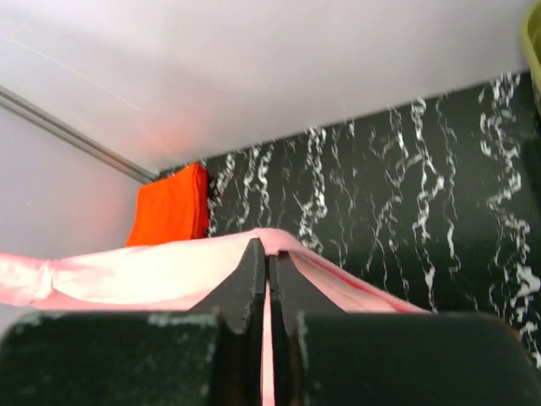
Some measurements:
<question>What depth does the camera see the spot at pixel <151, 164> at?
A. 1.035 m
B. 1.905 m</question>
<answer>A</answer>
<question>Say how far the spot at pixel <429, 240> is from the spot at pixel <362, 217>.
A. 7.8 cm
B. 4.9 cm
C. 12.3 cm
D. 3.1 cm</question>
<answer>C</answer>
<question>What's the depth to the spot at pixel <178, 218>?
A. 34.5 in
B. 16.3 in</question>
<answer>A</answer>
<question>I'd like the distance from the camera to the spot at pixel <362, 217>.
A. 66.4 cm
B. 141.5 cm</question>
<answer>A</answer>
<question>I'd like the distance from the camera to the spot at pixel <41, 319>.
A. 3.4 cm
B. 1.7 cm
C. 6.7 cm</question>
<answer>A</answer>
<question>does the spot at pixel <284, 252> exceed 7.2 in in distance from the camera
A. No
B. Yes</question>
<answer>A</answer>
